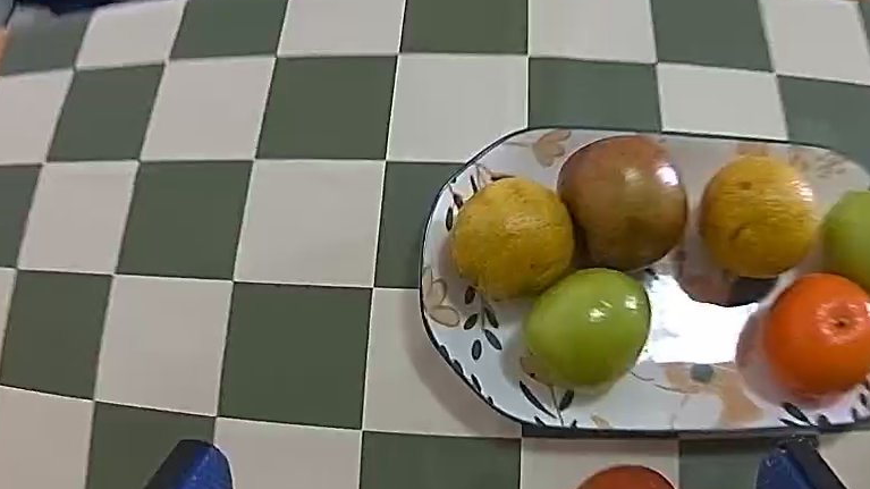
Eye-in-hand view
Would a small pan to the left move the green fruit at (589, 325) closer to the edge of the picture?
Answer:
yes
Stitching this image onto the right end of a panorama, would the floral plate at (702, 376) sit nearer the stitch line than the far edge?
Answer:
no
